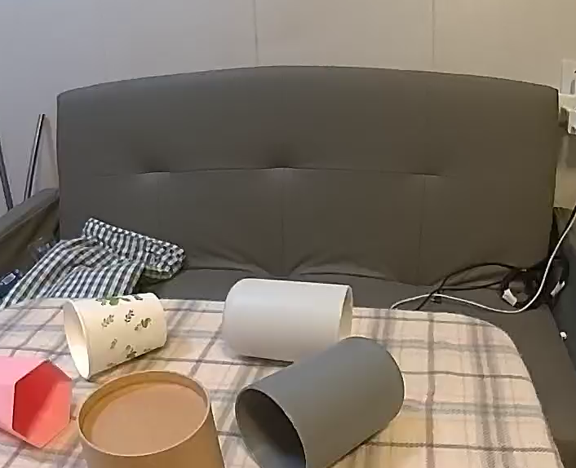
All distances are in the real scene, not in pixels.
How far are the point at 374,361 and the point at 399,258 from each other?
749 millimetres

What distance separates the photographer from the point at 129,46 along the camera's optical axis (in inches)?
46.07

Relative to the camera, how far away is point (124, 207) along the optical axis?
115.8 centimetres

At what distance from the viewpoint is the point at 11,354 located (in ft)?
1.486

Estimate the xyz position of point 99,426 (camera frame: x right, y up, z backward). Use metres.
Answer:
(-0.101, -0.098, -0.239)

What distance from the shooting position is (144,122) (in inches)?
44.02

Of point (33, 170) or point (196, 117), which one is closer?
point (196, 117)

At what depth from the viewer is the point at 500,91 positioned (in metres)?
0.954

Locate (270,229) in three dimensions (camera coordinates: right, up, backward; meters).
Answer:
(-0.038, 0.010, -1.096)

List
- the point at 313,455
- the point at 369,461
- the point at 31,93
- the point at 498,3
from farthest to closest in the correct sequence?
the point at 31,93 → the point at 498,3 → the point at 369,461 → the point at 313,455

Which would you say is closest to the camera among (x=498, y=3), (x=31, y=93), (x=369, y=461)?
(x=369, y=461)

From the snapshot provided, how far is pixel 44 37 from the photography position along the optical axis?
3.912 feet

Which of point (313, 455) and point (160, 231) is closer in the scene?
point (313, 455)

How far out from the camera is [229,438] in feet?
1.117

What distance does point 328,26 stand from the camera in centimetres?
107.7

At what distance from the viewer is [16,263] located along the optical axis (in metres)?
1.078

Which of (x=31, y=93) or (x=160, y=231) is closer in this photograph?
(x=160, y=231)

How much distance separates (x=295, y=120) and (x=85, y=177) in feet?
1.735

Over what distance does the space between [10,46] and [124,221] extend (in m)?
0.661

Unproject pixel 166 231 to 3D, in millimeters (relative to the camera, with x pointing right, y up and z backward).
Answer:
(-277, 13, -1144)

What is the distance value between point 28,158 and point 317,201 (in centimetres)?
86.4

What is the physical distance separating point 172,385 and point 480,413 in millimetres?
243

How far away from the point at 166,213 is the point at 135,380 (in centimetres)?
89.5
